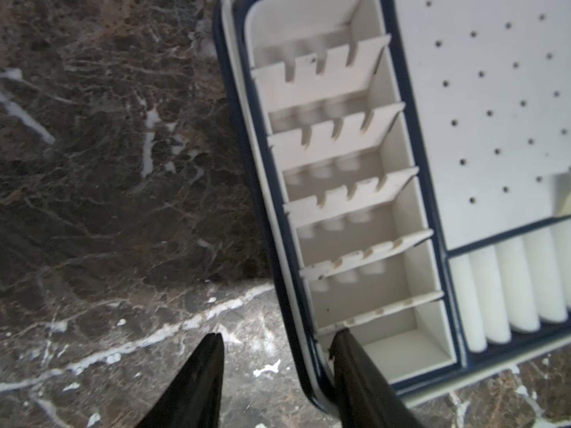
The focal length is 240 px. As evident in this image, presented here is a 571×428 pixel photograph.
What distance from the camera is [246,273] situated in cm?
15.3

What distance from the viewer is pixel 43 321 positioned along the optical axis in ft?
0.451

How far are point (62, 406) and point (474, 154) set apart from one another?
248mm

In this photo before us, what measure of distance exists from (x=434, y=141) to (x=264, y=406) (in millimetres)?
171

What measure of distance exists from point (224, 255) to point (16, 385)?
13.9cm

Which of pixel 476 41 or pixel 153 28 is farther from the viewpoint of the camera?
pixel 153 28

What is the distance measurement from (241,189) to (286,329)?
9.1 centimetres

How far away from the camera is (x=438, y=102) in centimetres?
9.4

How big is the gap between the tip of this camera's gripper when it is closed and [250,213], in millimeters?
76

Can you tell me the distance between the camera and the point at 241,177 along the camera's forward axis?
0.150m

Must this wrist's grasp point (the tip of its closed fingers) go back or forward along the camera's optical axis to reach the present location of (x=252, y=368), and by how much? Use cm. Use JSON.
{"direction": "forward", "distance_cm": 5.9}

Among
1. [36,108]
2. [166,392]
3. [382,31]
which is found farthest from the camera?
[36,108]

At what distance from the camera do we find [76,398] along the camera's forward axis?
0.464 ft

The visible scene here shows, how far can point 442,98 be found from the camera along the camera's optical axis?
0.309 ft

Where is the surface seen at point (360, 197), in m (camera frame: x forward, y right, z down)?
(0.094, 0.029, -0.006)

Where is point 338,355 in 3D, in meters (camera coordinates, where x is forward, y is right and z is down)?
(0.085, 0.018, 0.046)

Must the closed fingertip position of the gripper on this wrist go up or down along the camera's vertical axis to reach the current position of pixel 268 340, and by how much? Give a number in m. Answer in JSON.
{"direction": "down", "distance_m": 0.028}

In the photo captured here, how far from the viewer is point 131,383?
0.146 meters

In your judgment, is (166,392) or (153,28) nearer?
(166,392)

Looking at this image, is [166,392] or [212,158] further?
[212,158]

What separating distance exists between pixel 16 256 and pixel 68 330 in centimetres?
5.1

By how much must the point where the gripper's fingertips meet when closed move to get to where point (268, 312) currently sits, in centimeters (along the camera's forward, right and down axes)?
(5.9, -0.8, 1.1)

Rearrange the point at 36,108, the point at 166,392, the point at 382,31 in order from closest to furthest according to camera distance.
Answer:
the point at 166,392 < the point at 382,31 < the point at 36,108

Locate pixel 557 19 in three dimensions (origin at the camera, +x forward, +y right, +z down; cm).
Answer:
(10.3, 11.4, -7.7)

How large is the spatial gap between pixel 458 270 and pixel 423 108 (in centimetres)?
5.9

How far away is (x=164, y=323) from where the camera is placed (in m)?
0.147

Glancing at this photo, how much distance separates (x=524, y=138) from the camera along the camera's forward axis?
0.099 meters
